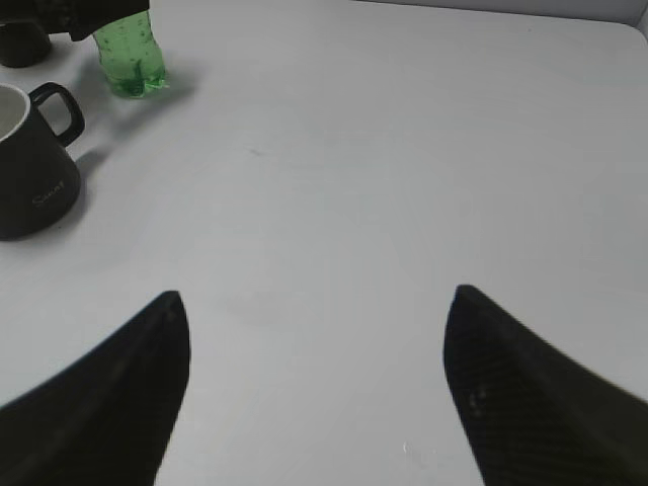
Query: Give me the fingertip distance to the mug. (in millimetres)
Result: 331 mm
